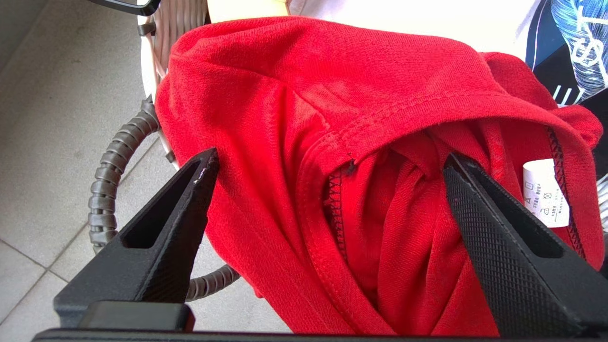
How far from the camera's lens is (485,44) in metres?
0.169

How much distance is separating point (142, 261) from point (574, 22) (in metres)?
0.226

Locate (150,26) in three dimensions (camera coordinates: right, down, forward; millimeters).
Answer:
(-90, -85, 182)

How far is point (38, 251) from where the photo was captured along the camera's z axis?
1.926 feet

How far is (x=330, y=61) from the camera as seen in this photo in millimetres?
130

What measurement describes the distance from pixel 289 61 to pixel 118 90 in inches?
19.06

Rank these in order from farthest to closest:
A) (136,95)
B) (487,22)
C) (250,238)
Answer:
1. (136,95)
2. (487,22)
3. (250,238)

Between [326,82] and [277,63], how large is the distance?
22mm

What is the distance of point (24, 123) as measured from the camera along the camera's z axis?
511 mm

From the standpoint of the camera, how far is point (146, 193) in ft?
1.855

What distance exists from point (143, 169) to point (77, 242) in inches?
8.01

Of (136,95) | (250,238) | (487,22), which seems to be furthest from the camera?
(136,95)

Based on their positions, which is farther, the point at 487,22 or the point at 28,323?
the point at 28,323

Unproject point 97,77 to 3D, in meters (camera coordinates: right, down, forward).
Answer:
(-0.332, -0.152, 0.497)

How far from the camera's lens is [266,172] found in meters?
0.132

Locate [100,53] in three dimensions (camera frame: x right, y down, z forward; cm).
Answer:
(-31.9, -18.7, 48.6)

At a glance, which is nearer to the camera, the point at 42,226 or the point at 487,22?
the point at 487,22

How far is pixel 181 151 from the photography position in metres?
0.134

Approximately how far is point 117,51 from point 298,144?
49.3 centimetres

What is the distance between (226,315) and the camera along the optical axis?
2.175 ft

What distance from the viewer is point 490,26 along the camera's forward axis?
165 millimetres

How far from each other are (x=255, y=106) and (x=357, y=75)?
4.5cm

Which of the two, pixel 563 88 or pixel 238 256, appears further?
pixel 563 88
